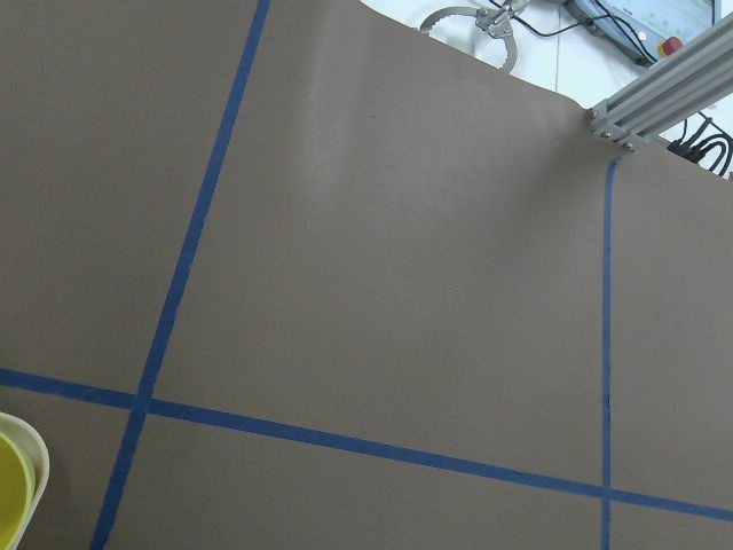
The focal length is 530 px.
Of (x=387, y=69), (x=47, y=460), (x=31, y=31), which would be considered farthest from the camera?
(x=387, y=69)

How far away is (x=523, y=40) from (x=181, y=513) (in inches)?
28.30

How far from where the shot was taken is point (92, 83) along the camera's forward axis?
393 mm

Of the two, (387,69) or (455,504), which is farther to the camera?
(387,69)

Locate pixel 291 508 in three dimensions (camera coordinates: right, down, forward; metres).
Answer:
(-0.053, 0.160, 0.371)

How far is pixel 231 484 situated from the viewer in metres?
0.360

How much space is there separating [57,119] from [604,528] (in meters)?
0.548

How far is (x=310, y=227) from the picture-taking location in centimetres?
43.1

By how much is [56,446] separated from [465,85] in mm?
465

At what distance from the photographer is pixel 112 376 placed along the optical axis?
0.349m

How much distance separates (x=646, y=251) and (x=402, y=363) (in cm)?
32.6

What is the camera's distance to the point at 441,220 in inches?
18.99

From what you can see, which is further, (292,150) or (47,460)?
(292,150)

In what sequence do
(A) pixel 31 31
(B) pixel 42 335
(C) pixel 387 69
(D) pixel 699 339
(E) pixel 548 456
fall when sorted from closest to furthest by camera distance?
(B) pixel 42 335
(A) pixel 31 31
(E) pixel 548 456
(C) pixel 387 69
(D) pixel 699 339

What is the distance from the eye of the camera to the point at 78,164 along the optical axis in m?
0.374

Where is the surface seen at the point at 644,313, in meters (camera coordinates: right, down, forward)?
(0.288, 0.037, 0.553)

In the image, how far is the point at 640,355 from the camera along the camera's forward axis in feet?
1.755

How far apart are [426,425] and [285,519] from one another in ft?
0.422

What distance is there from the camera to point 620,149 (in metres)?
0.601

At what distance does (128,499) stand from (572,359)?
1.264 feet

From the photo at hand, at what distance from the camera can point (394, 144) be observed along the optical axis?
0.484 meters

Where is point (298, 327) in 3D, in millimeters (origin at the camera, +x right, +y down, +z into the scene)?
(-52, 37, 406)

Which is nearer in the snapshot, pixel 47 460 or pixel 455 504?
pixel 47 460
